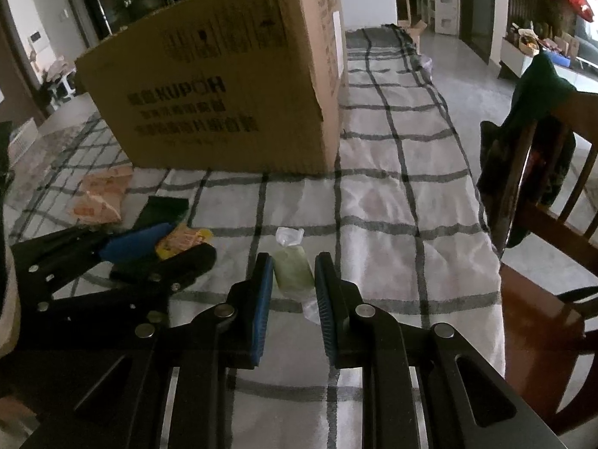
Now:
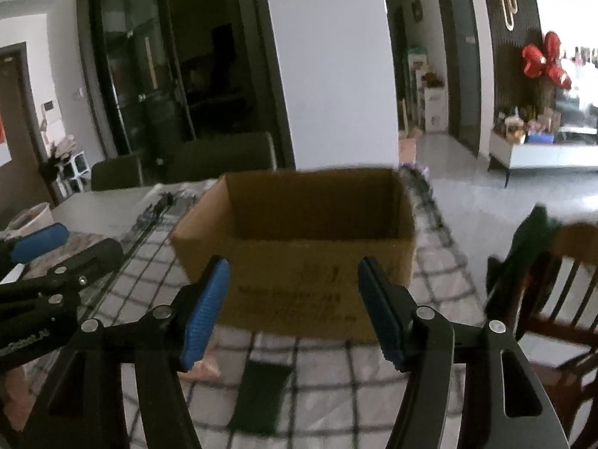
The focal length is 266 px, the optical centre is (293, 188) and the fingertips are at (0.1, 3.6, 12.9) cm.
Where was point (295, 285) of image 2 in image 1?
[172, 73]
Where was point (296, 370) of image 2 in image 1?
[196, 207]
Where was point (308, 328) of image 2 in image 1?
[215, 154]
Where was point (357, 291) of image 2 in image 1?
[238, 67]
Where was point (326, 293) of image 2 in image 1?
[206, 79]
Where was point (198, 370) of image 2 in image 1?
[97, 208]
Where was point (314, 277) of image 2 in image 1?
[187, 54]
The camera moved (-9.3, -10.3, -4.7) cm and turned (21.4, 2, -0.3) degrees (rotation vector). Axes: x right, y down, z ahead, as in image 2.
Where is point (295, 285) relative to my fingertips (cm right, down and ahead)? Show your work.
Same point in image 1: (172, 73)
Lens distortion: too large to triangulate
Depth by eye: about 22.4 cm
Right of the camera: about 0.2 cm
Down from the camera: about 8.6 cm
Offset = (right, down, depth) - fingertips = (0.2, 8.6, 22.4) - (0.1, 3.6, 12.9) = (0.1, 5.0, 9.5) cm
Is that point where the fingertips would close? no
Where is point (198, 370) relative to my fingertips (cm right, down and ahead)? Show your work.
Same point in image 1: (97, 208)
Lens distortion: too large to triangulate
Depth by eye: about 22.7 cm
Right of the camera: about -10.4 cm
Down from the camera: about 19.8 cm
Offset = (right, down, depth) - fingertips = (-10.4, 19.8, 22.7) - (0.1, 3.6, 12.9) = (-10.5, 16.2, 9.8) cm
Is that point where the fingertips would close? no
